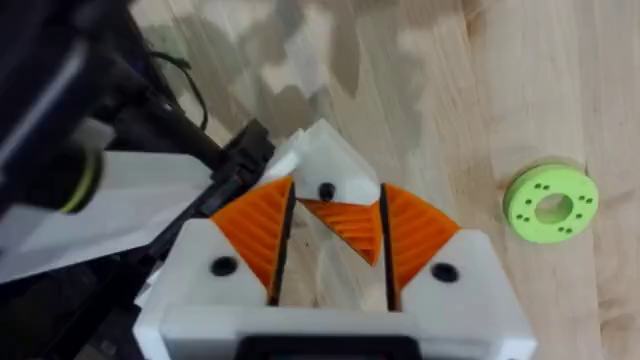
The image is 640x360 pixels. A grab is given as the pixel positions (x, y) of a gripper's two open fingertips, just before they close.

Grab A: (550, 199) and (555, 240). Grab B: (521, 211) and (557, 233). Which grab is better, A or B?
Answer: A

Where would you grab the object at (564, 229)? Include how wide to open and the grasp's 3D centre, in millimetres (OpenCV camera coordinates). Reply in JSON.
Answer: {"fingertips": [[504, 231], [546, 200]], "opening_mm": 55, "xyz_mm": [222, 46, 404]}

